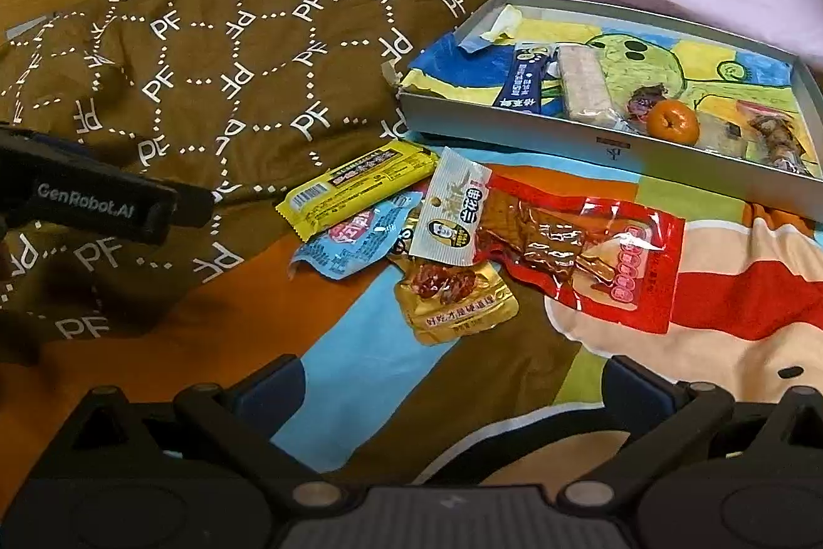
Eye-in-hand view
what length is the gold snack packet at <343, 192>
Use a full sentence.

A ruler laid along the gold snack packet at <343, 192> would read about 10.5 centimeters.

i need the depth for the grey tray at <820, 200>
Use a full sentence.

The camera sees the grey tray at <820, 200> at a depth of 24.3 centimeters.

